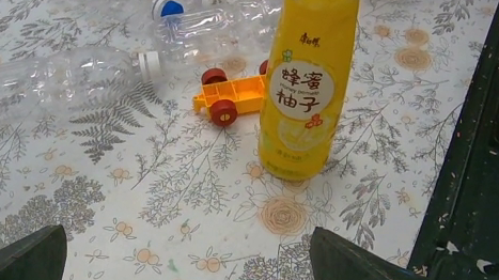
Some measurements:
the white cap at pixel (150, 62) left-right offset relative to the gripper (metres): 0.045 to the left
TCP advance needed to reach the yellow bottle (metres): 0.165
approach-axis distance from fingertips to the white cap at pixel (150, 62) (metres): 0.297
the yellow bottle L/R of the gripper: right
